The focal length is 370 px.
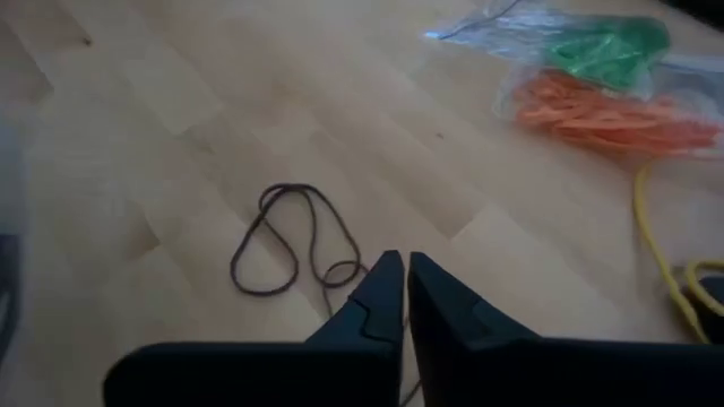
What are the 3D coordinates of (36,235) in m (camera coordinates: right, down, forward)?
(-0.187, 0.017, 0.207)

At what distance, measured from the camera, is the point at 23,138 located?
241mm

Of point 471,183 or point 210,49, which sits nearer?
point 471,183

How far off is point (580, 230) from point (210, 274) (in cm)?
22.4

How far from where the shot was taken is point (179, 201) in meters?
0.224

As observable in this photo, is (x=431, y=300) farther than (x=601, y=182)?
No

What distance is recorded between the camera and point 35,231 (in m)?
0.208

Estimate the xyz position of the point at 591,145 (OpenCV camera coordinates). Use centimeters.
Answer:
(16.3, -4.4, 26.4)

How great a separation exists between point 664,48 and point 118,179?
38.6 cm

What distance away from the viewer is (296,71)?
11.38 inches

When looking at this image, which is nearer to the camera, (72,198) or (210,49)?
(72,198)

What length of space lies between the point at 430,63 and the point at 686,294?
231 millimetres

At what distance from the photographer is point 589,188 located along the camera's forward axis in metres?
0.248

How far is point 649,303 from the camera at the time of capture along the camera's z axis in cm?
20.8

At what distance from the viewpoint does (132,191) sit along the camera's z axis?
22.5 cm

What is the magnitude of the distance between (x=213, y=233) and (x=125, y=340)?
6.8 cm

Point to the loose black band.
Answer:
[296,266]

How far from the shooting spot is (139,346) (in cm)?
18.0
